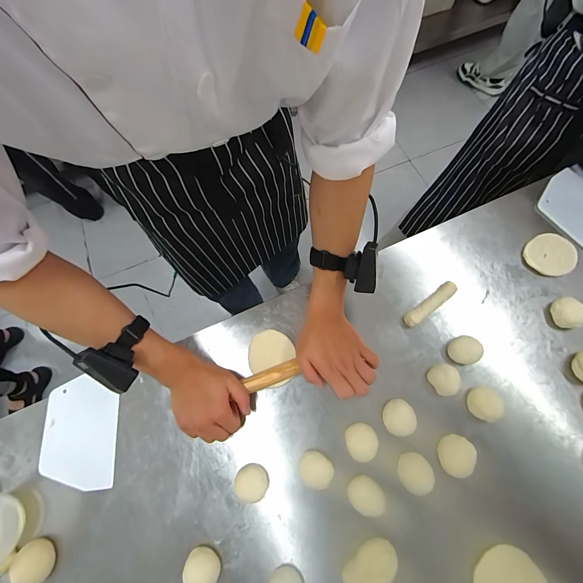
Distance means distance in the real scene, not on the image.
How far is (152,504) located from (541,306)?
72.7 centimetres

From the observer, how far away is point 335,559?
0.409 metres

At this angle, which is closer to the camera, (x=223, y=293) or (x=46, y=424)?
(x=46, y=424)

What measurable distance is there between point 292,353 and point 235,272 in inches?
16.74

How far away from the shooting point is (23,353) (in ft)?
4.210

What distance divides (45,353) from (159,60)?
61.67 inches

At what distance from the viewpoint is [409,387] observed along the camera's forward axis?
0.483m

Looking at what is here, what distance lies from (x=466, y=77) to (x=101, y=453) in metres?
2.773

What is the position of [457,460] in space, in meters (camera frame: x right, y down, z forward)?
(0.243, 0.248, 0.423)

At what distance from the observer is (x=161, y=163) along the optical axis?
0.447 metres

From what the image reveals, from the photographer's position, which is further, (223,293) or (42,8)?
(223,293)

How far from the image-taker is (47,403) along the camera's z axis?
50.7 cm

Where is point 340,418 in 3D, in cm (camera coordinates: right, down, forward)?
(8.0, 20.5, 46.9)

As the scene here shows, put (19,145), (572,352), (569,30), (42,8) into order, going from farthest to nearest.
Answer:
(569,30), (572,352), (19,145), (42,8)

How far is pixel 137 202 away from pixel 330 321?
15.90 inches

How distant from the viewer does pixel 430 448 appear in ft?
1.464

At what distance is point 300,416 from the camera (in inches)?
18.81

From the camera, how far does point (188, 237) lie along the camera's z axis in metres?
0.615

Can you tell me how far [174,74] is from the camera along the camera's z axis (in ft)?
0.650

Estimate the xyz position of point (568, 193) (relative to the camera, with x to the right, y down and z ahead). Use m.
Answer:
(0.605, -0.215, 0.631)

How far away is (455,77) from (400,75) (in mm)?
2472

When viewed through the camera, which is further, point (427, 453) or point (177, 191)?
point (177, 191)

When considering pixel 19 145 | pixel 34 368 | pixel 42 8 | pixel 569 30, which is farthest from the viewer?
pixel 34 368
